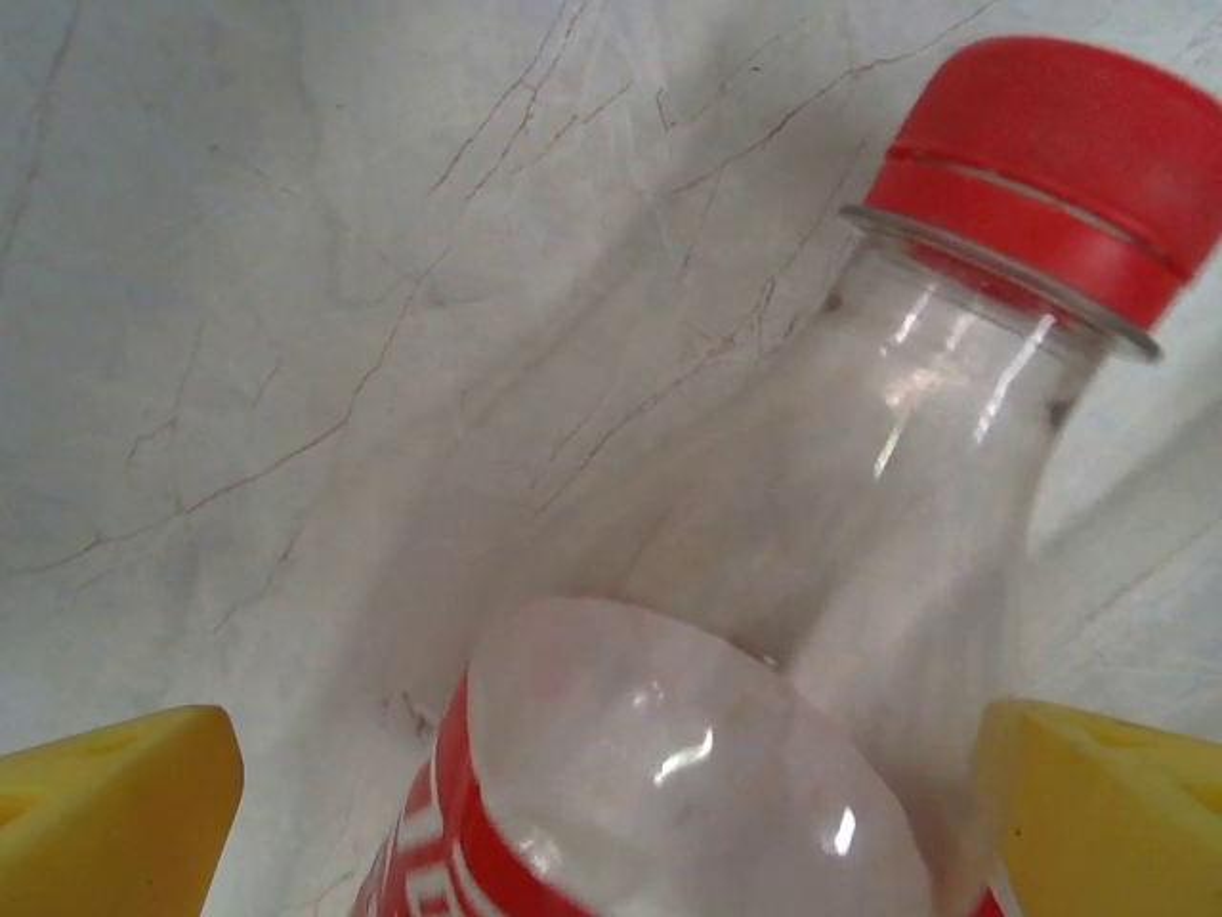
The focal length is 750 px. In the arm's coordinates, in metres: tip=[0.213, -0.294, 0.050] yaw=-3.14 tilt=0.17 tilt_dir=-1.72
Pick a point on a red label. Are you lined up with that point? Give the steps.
Red label: pixel (478, 874)
Going straight down, the gripper lands at: (606, 744)
Offset right in the image ≈ -0.013 m
Offset up in the image ≈ 0.000 m
Image right, in the arm's axes = (cos(yaw), sin(yaw)) = (cos(-3.14), sin(-3.14)) = (-1.000, -0.002)
Image up, in the arm's axes = (-sin(yaw), cos(yaw)) = (0.002, -1.000)
Move = offset right × image right + offset up × image up = -0.013 × (-1.000, -0.002) + 0.000 × (0.002, -1.000) = (0.013, 0.000) m
Goal = tip + move = (0.213, -0.294) + (0.013, 0.000) = (0.226, -0.294) m
Distance to move = √(0.013² + 0.000²) = 0.013 m
Lined up (within 0.02 m)? 0.013 < 0.02, so yes
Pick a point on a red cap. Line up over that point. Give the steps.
Red cap: pixel (1062, 153)
Going straight down, the gripper lands at: (606, 744)
Offset right in the image ≈ 0.037 m
Offset up in the image ≈ 0.066 m
Image right, in the arm's axes = (cos(yaw), sin(yaw)) = (cos(-3.14), sin(-3.14)) = (-1.000, -0.002)
Image up, in the arm's axes = (-sin(yaw), cos(yaw)) = (0.002, -1.000)
Move = offset right × image right + offset up × image up = 0.037 × (-1.000, -0.002) + 0.066 × (0.002, -1.000) = (-0.037, -0.066) m
Goal = tip + move = (0.213, -0.294) + (-0.037, -0.066) = (0.176, -0.360) m
Distance to move = √((-0.037)² + (-0.066)²) = 0.076 m
Lined up before moving (within 0.02 m)? 0.076 ≥ 0.02, so no
